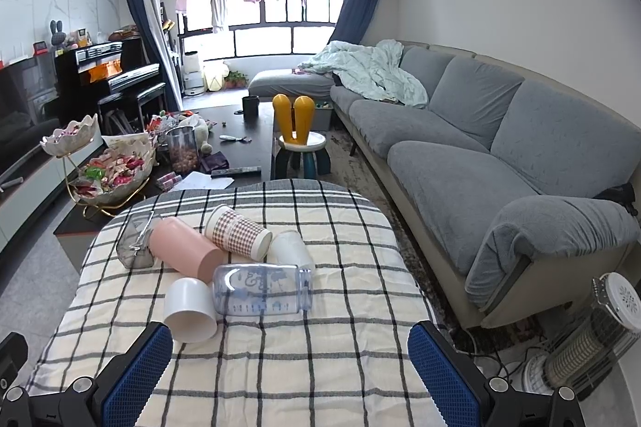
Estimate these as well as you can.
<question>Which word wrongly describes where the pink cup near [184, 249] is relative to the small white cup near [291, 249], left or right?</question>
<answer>right</answer>
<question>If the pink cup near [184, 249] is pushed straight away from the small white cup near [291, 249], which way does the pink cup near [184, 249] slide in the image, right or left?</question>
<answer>left</answer>
